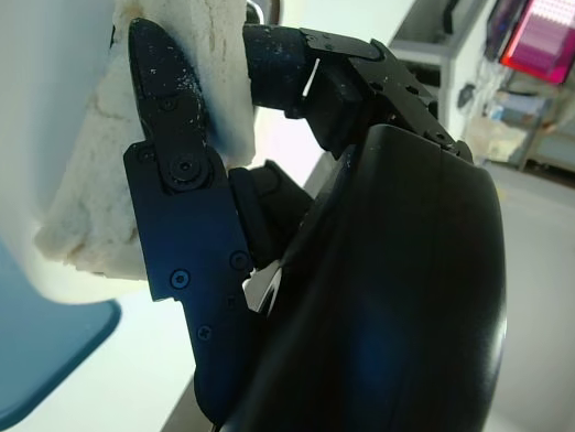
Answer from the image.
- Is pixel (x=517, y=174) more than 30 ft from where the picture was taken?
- no
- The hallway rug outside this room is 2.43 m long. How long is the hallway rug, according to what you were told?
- The hallway rug is 2.43 m long.
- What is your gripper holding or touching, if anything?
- A pale, bread-like piece
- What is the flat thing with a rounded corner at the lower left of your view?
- A blue tray or board
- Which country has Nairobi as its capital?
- Kenya
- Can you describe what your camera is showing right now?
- My black gripper is at a pale, crumbly, bread-like piece over a white surface, with a blue object at the lower left and blurry shelves in the background.
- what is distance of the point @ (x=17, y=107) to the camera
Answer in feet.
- 0.4 ft
